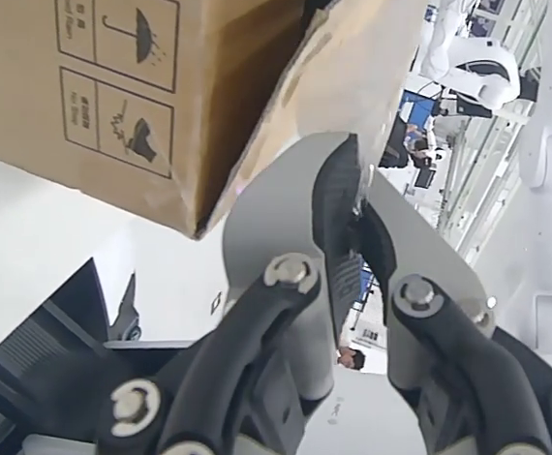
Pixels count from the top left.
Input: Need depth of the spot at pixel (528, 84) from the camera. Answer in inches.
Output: about 71.8 inches
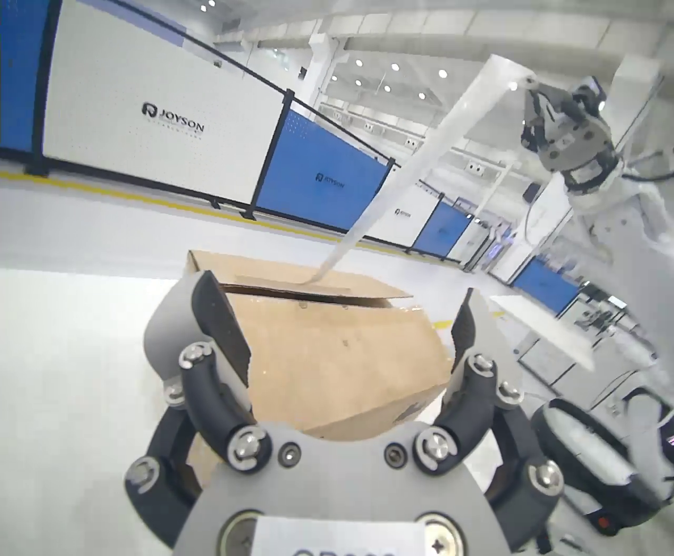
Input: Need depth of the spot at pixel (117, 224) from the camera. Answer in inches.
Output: about 56.6 inches
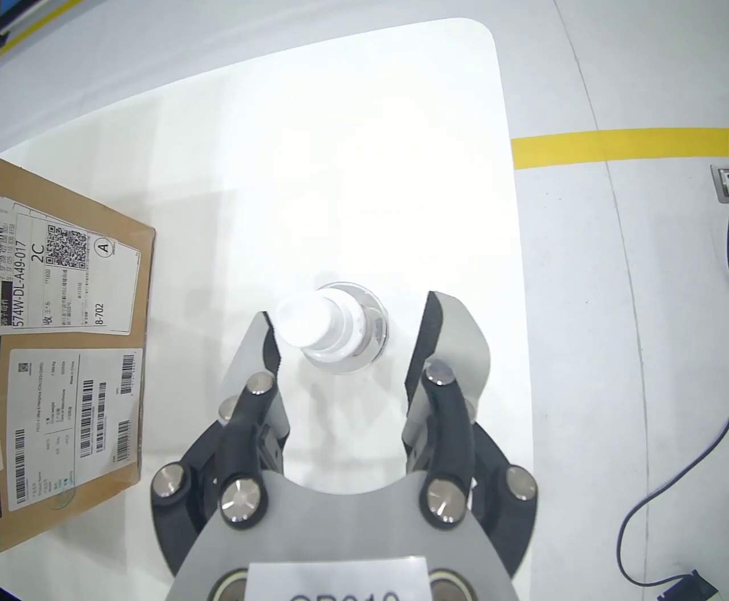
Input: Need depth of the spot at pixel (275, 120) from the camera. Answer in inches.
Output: about 9.3 inches
